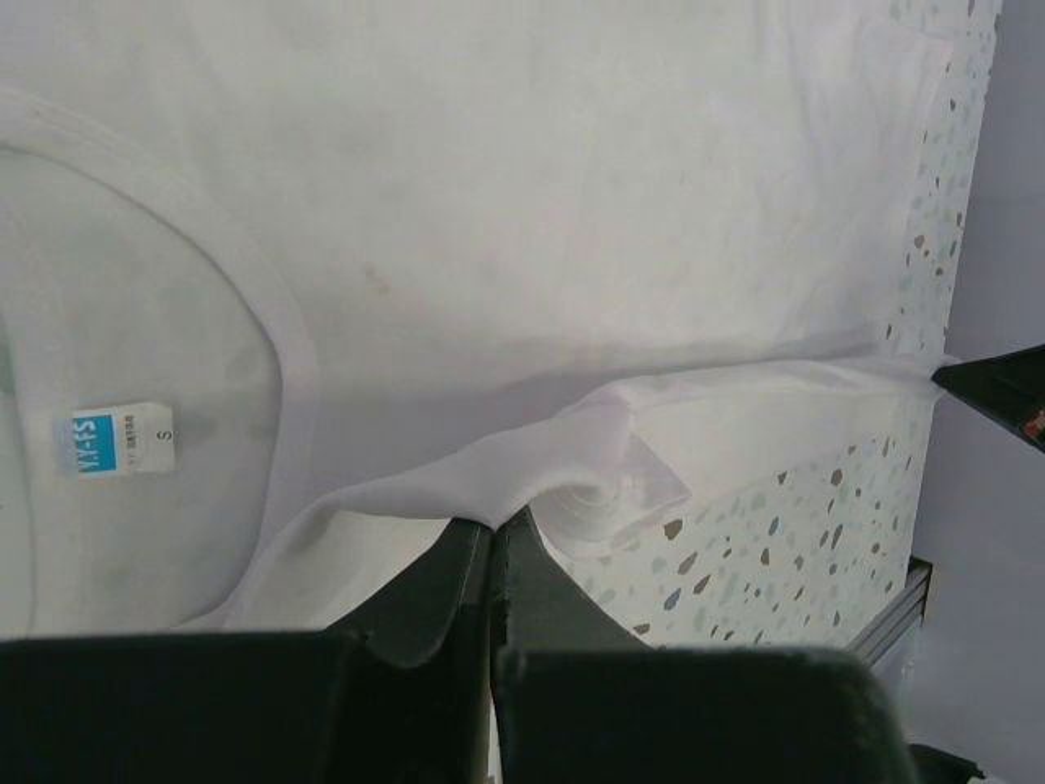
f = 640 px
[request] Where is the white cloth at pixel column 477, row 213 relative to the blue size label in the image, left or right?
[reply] right
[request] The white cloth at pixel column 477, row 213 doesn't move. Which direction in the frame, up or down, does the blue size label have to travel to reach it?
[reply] up
